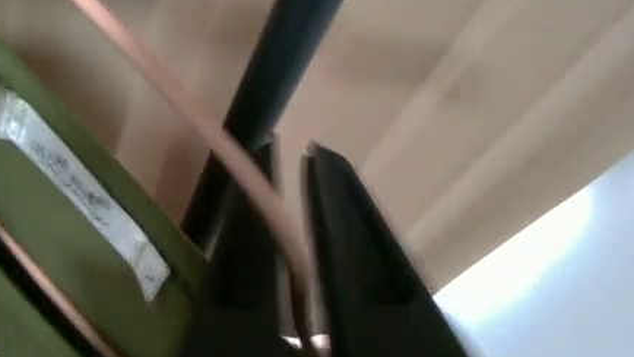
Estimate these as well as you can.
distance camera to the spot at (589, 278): 0.78m
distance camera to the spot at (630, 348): 0.74m
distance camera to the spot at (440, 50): 0.57m
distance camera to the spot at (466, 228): 0.91m
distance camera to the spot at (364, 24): 0.52m
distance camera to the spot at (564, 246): 0.80m
